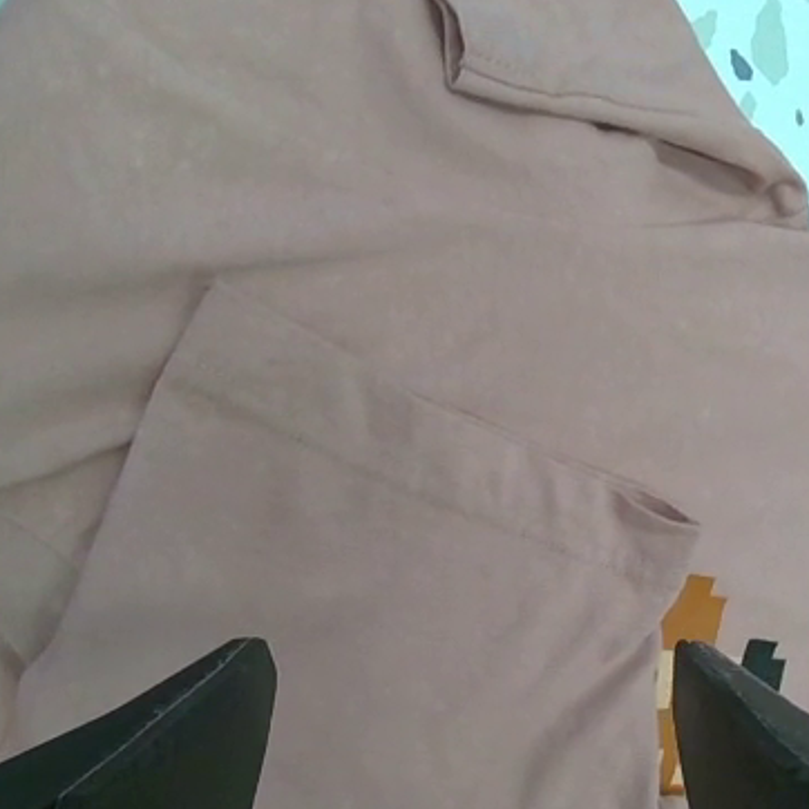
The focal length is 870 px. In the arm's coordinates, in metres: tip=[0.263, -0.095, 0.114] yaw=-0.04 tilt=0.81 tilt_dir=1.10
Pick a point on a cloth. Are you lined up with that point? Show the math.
Cloth: pixel (381, 320)
Spot straight below the gripper: (329, 557)
Error right in the picture ≈ 0.014 m
Error up in the picture ≈ 0.066 m
Picture right, in the arm's axes = (cos(yaw), sin(yaw)) = (cos(-0.04), sin(-0.04)) = (0.999, -0.040)
Picture up, in the arm's axes = (-sin(yaw), cos(yaw)) = (0.040, 0.999)
Move = error right × picture right + error up × picture up = 0.014 × (0.999, -0.040) + 0.066 × (0.040, 0.999) = (0.017, 0.065) m
Target = tip + move = (0.263, -0.095) + (0.017, 0.065) = (0.280, -0.030) m
Length of the move = √(0.017² + 0.065²) = 0.067 m
Lined up (within 0.02 m)? 0.067 ≥ 0.02, so no
